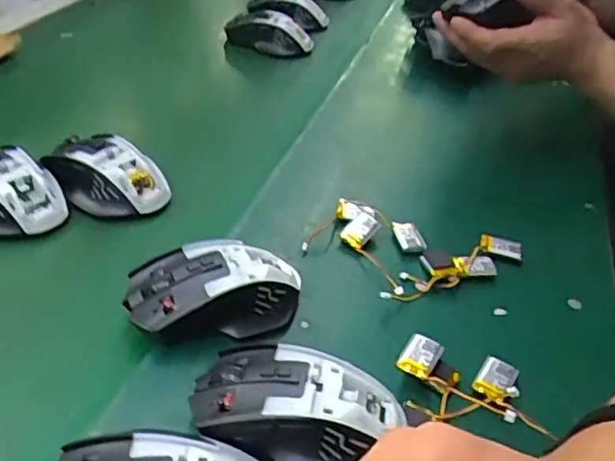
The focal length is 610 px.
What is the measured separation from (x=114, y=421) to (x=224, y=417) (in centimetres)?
8.0

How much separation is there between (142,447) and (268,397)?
0.07m

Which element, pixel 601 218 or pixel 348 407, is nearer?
pixel 348 407

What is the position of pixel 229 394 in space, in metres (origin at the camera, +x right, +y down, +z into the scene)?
(-0.042, 0.088, 0.328)

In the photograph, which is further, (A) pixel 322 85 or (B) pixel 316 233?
(A) pixel 322 85

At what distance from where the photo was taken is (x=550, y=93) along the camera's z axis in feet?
2.11

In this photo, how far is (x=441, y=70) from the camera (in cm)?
76.1

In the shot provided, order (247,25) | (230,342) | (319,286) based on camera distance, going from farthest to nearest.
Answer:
1. (247,25)
2. (319,286)
3. (230,342)

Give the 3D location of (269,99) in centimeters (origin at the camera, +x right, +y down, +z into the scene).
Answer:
(-6.0, -20.6, 95.4)

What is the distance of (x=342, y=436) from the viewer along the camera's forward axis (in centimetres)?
31.0

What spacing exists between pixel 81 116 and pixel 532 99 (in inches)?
44.91

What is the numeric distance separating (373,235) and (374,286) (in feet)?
0.19

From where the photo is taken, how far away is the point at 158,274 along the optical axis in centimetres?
39.6

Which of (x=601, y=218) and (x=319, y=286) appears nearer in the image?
(x=319, y=286)

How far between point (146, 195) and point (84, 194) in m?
0.05

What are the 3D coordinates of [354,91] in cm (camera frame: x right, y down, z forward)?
(5.0, -14.9, 65.2)

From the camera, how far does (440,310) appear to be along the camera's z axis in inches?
17.30

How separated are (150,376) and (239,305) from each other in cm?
6.9

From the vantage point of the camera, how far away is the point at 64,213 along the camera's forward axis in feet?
1.58

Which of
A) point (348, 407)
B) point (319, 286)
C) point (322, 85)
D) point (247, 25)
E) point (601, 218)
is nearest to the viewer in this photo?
point (348, 407)

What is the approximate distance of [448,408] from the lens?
369 mm

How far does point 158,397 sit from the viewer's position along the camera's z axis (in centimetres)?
36.1

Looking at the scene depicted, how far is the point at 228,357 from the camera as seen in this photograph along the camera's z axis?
363 mm
